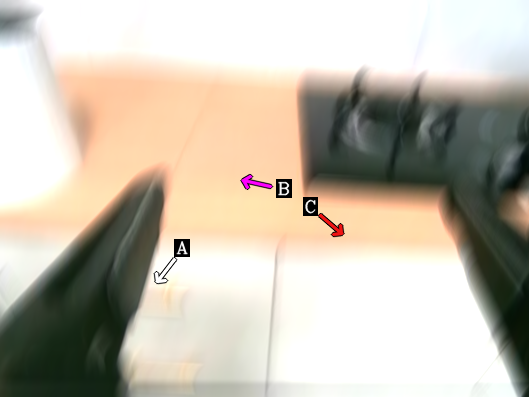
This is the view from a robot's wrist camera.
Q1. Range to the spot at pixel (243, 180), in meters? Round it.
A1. 0.54m.

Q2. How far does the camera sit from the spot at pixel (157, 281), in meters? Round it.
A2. 0.53m.

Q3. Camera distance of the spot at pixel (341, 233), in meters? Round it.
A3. 0.46m.

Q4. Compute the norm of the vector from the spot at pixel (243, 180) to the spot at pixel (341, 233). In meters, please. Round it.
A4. 0.16m.

